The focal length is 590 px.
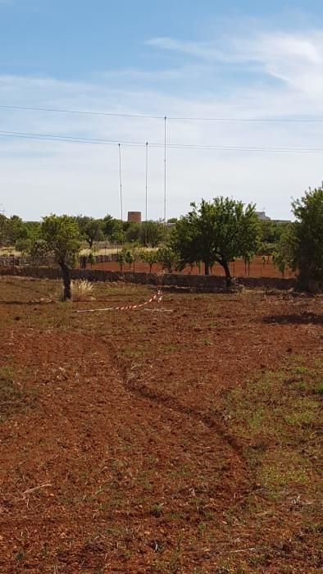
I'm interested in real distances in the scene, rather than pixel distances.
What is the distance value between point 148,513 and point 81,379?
6.53m

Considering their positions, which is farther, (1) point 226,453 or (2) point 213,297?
(2) point 213,297

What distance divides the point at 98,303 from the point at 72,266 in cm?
1955

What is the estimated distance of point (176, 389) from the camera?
11.7m

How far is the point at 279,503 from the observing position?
6723mm

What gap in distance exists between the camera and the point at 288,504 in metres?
6.67

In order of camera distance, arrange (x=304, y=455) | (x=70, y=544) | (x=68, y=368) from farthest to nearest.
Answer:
(x=68, y=368) > (x=304, y=455) > (x=70, y=544)

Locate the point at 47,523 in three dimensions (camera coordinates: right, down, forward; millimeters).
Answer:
(-1208, 2516, 6277)

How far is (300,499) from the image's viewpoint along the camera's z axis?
6773 millimetres

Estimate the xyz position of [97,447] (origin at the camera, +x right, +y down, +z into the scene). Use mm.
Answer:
(-936, 2330, 8578)

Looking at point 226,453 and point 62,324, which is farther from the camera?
point 62,324

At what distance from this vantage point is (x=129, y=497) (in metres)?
6.89

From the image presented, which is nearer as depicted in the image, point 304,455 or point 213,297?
point 304,455

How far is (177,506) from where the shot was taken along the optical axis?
6645 millimetres

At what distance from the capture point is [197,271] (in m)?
59.8

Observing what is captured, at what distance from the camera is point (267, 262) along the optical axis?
72.6m

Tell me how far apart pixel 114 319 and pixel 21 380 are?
9677mm

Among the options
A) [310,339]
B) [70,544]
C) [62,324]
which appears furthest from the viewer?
[62,324]

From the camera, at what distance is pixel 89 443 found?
876cm

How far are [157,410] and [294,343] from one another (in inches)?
281

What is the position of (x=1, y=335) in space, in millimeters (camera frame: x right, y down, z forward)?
(-4796, 1460, 17656)

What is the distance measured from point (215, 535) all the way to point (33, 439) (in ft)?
12.8

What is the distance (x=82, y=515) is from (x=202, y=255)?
3140cm
